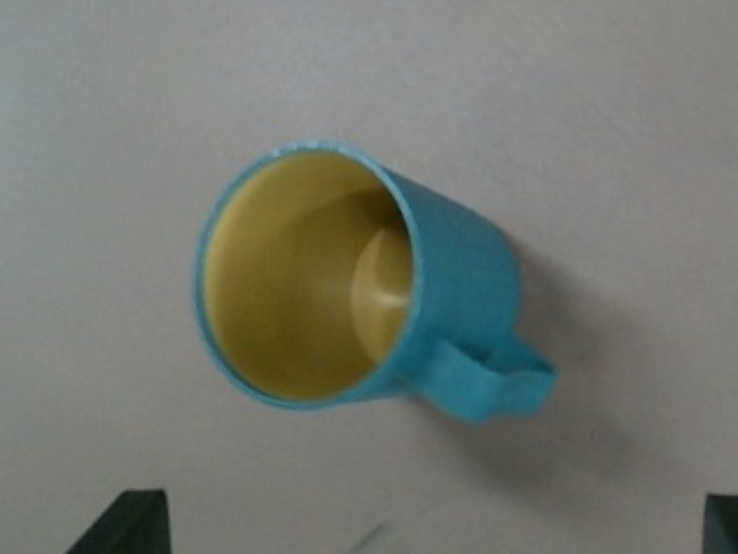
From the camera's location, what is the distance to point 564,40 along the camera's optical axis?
352 millimetres

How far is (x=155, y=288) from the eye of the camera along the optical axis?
0.440m

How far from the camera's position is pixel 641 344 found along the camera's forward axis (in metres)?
0.325

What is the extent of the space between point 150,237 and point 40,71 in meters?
0.123

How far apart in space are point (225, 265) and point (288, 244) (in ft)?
0.098

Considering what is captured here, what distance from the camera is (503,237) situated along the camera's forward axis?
0.355 meters

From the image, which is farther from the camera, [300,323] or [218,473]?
[218,473]

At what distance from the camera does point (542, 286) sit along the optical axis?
0.346 metres

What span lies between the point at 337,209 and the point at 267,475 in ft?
0.412

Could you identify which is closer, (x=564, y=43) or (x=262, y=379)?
(x=262, y=379)

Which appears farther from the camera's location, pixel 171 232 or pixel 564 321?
pixel 171 232

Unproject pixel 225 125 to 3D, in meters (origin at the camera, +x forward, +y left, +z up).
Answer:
(0.431, 0.066, 0.071)

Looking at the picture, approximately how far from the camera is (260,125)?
16.57 inches

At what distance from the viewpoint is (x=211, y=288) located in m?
0.309

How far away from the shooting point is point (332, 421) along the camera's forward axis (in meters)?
0.387

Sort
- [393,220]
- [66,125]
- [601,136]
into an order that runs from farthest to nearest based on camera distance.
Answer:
[66,125] → [393,220] → [601,136]

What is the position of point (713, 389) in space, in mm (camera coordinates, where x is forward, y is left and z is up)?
(311, -122, -40)

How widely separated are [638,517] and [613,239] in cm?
10.1

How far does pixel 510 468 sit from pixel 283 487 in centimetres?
10.2

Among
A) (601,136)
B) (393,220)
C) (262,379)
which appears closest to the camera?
(262,379)

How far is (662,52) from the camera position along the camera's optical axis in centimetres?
33.1

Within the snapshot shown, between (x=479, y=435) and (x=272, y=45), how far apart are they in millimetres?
202

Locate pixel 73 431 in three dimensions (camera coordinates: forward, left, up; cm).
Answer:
(45.3, 13.7, -7.1)
